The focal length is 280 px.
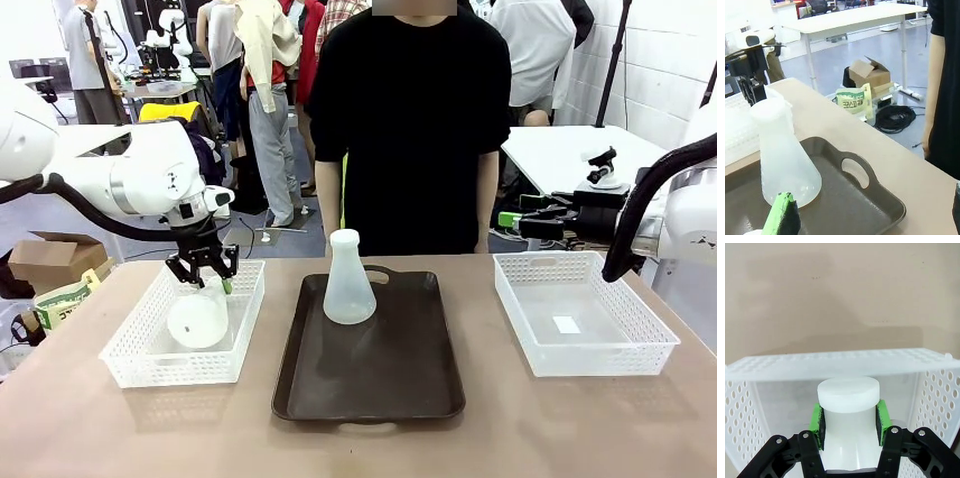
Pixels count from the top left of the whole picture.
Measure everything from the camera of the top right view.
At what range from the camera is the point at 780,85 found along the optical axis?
0.946 meters

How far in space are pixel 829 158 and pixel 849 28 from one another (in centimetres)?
153.7

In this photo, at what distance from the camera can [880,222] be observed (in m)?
0.393

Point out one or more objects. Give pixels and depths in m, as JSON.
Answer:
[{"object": "dark brown handled tray", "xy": [854, 203], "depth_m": 0.434}]

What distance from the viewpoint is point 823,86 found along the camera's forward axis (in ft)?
10.678

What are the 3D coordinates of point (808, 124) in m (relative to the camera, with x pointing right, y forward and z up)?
(-0.083, 0.686, -0.018)

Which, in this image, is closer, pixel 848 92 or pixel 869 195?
pixel 869 195

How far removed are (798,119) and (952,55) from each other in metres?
0.407

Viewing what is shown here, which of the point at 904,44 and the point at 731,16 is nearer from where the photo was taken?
the point at 731,16

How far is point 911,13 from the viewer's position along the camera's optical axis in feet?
6.845

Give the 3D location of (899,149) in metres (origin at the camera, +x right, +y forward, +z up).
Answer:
(0.113, 0.546, -0.064)

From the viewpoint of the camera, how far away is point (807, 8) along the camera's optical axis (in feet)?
17.321

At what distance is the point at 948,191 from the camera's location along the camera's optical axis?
0.426 m

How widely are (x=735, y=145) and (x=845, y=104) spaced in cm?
155.4

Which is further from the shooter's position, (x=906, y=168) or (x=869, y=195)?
(x=906, y=168)

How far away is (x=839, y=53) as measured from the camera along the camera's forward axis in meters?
4.332

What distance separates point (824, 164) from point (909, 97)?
87.92 inches

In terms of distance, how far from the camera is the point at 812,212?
1.411 feet
